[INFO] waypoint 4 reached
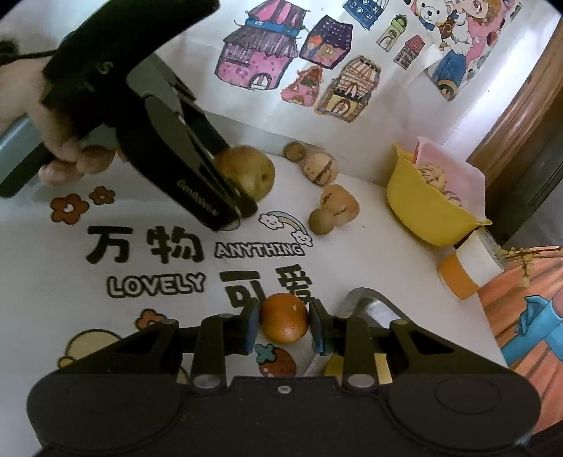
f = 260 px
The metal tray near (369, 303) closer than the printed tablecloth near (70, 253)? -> No
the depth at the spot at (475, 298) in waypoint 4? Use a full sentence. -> The distance between the lens and the spot at (475, 298) in waypoint 4 is 0.405 metres.
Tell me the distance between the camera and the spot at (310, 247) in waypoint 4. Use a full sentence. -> The image puts the spot at (310, 247) in waypoint 4 at a depth of 0.249 metres.
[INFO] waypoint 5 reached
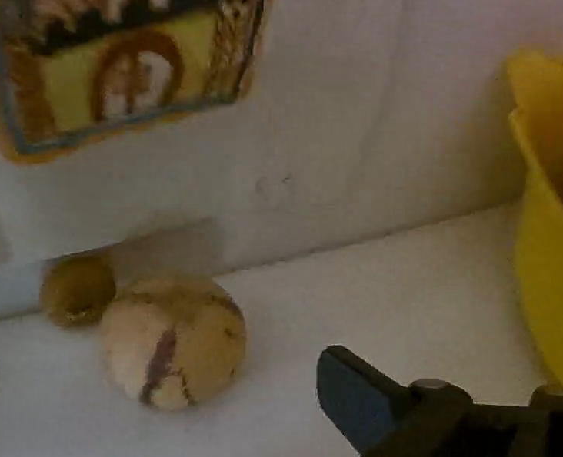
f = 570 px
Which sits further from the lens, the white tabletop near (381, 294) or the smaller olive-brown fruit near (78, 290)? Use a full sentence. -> Of the two, the smaller olive-brown fruit near (78, 290) and the white tabletop near (381, 294), the farther is the white tabletop.
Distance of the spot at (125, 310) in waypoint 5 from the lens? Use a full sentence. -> The camera depth at the spot at (125, 310) in waypoint 5 is 0.182 metres.
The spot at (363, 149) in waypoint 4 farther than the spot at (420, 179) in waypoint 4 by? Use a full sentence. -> Seen from the camera, the spot at (363, 149) in waypoint 4 lies further off than the spot at (420, 179) in waypoint 4 by about 0.069 metres.
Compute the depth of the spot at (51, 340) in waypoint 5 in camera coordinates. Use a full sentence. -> Along the camera's viewing axis, the spot at (51, 340) in waypoint 5 is 0.206 metres out.
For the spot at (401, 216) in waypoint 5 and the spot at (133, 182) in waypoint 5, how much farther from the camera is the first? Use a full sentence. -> The camera's distance to the spot at (401, 216) in waypoint 5 is greater than its distance to the spot at (133, 182) in waypoint 5 by 0.089 metres.
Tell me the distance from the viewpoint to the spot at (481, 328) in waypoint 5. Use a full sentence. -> As far as I can tell, the spot at (481, 328) in waypoint 5 is 0.245 metres from the camera.
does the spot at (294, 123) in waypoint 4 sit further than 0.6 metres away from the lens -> No
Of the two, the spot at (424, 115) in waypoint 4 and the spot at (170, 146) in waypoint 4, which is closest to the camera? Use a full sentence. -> In the comparison between the spot at (424, 115) in waypoint 4 and the spot at (170, 146) in waypoint 4, the closer to the camera is the spot at (170, 146) in waypoint 4.
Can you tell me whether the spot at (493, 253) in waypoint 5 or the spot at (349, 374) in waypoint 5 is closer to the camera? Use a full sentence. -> From the camera's viewpoint, the closer of the spot at (493, 253) in waypoint 5 and the spot at (349, 374) in waypoint 5 is the spot at (349, 374) in waypoint 5.
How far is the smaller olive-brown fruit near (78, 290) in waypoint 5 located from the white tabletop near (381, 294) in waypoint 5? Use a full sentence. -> Going straight from the smaller olive-brown fruit near (78, 290) in waypoint 5 to the white tabletop near (381, 294) in waypoint 5 covers 0.129 metres.
